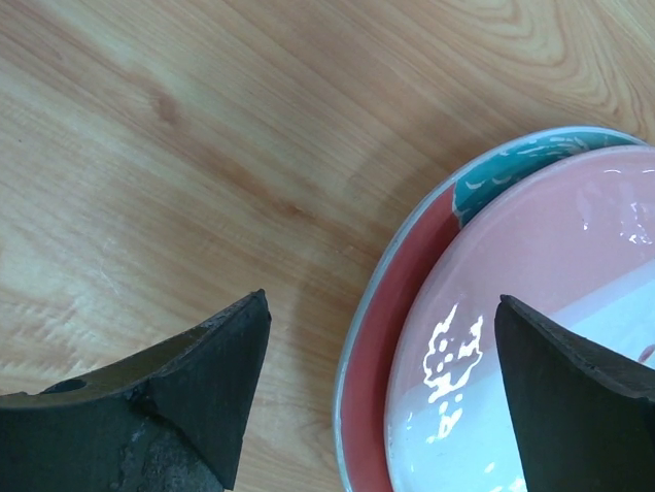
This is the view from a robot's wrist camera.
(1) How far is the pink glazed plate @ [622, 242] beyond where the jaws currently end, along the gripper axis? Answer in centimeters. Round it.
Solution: 4 centimeters
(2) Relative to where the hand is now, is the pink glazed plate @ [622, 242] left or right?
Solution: right
